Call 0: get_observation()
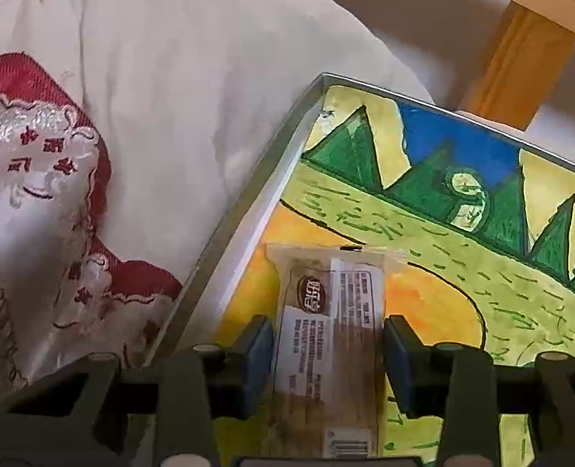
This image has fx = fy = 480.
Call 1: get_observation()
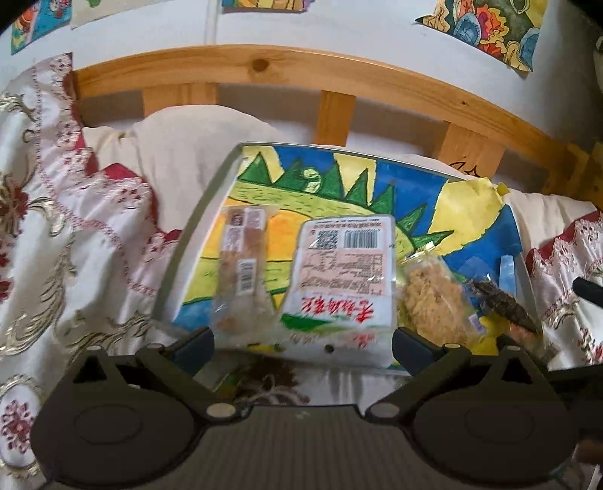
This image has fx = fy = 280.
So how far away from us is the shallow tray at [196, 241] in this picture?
26.2cm.

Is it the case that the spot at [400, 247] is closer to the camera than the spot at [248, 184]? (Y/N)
Y.

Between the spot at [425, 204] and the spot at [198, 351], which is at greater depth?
The spot at [425, 204].

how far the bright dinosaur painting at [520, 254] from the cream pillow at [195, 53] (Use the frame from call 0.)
19.9cm.

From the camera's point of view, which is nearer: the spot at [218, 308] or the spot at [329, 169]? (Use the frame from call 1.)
The spot at [218, 308].

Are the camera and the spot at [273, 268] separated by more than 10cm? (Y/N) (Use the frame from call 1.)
Y.

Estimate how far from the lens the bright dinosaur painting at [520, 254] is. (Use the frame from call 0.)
23.6cm.

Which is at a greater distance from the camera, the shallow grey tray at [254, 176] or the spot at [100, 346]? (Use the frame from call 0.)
The shallow grey tray at [254, 176].

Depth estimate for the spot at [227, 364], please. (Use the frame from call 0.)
11.5cm.

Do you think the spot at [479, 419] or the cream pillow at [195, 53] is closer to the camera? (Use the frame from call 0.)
The spot at [479, 419].

